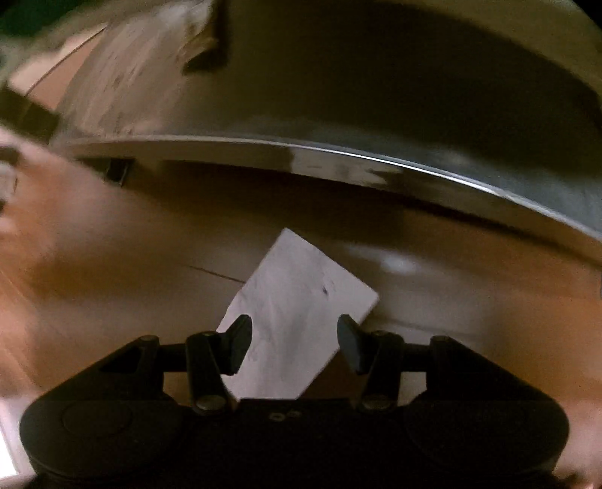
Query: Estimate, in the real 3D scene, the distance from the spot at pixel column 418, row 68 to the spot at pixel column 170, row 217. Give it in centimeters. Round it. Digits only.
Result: 23
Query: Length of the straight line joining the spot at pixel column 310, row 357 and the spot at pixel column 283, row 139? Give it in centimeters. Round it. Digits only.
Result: 15
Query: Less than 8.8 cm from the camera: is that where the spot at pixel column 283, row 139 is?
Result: no
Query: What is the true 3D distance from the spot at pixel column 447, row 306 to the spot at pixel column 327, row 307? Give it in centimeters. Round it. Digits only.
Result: 9
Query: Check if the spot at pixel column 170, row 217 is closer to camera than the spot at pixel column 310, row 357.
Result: no
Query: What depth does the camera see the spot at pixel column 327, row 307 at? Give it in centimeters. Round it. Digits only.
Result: 20
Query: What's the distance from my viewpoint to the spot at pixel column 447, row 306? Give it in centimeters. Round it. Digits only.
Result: 19
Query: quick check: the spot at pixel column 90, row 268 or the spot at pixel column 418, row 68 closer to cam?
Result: spot at pixel column 418, row 68
